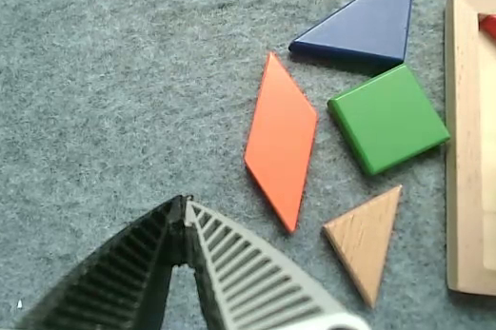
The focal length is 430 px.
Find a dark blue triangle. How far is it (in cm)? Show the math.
Location: (366, 17)
Opposite edges: (350, 2), (392, 66)
Size in pixels = sqrt((392 - 350)^2 + (66 - 2)^2) = 77 px
True size ≈ 3.2 cm
Distance = focal length * true size / size in pixels = 430 * 3.2 / 77 = 17.9 cm
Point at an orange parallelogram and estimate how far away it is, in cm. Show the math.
Location: (282, 141)
Opposite edges: (249, 136), (311, 148)
Size in pixels = sqrt((311 - 249)^2 + (148 - 136)^2) = 63 px
True size ≈ 2.5 cm
Distance = focal length * true size / size in pixels = 430 * 2.5 / 63 = 17.1 cm
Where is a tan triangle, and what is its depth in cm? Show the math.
Location: (366, 242)
Opposite edges: (326, 232), (387, 246)
Size in pixels = sqrt((387 - 326)^2 + (246 - 232)^2) = 63 px
True size ≈ 2.3 cm
Distance = focal length * true size / size in pixels = 430 * 2.3 / 63 = 15.7 cm
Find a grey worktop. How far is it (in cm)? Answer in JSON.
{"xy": [48, 60], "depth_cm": 19.9}
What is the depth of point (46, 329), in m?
0.079
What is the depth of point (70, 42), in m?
0.200
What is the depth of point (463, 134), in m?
0.169
